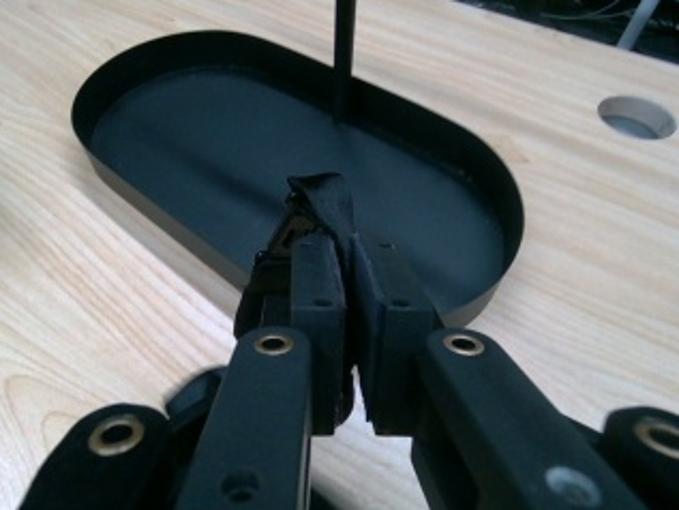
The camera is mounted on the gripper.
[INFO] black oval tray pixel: (172,228)
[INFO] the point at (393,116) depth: 30.2cm
